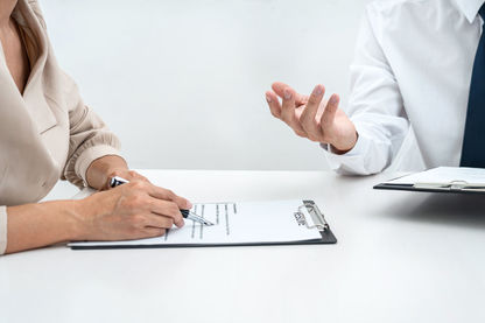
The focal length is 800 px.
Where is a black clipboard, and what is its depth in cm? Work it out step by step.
Pixel: (297, 215)
Opposite edges: (71, 247), (330, 229)
Size in pixels = √((330 − 71)² + (247 − 229)²) = 260 px
Actual size ≈ 29.9 cm
Distance = focal length × actual size ÷ size in pixels = 800 × 29.9 ÷ 260 = 92.0 cm
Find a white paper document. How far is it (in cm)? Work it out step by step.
Pixel: (234, 226)
Opposite edges: (69, 245), (309, 217)
Size in pixels = √((309 − 69)² + (245 − 217)²) = 242 px
Actual size ≈ 27.9 cm
Distance = focal length × actual size ÷ size in pixels = 800 × 27.9 ÷ 242 = 92.2 cm
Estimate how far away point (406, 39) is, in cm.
143.0
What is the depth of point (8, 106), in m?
0.88
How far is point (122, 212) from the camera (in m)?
0.86
